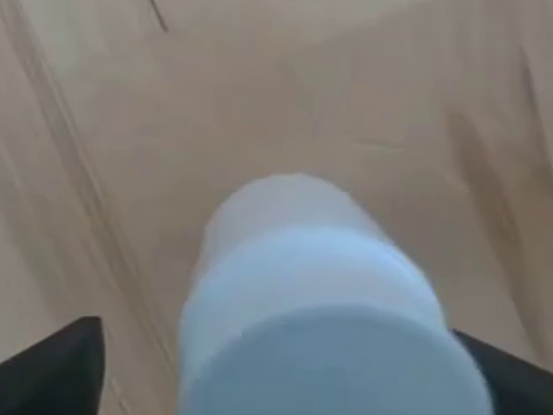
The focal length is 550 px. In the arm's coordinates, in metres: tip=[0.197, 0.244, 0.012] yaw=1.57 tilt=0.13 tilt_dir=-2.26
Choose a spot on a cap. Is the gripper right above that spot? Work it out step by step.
Cap: pixel (419, 373)
Spot straight below the gripper: (266, 282)
Offset right in the image ≈ 0.017 m
Offset up in the image ≈ 0.017 m (measured in the arm's xy plane; from this camera angle, the point appears below the landing spot)
Image right, in the arm's axes = (cos(yaw), sin(yaw)) = (cos(1.57), sin(1.57)) = (0.001, 1.000)
Image up, in the arm's axes = (-sin(yaw), cos(yaw)) = (-1.000, 0.001)
Move = offset right · image right + offset up · image up = 0.017 · (0.001, 1.000) + 0.017 · (-1.000, 0.001) = (-0.017, 0.017) m
Goal = tip + move = (0.197, 0.244) + (-0.017, 0.017) = (0.180, 0.261) m
Distance to move = √((-0.017)² + 0.017²) = 0.024 m
Lined up (within 0.02 m)? 0.024 ≥ 0.02, so no
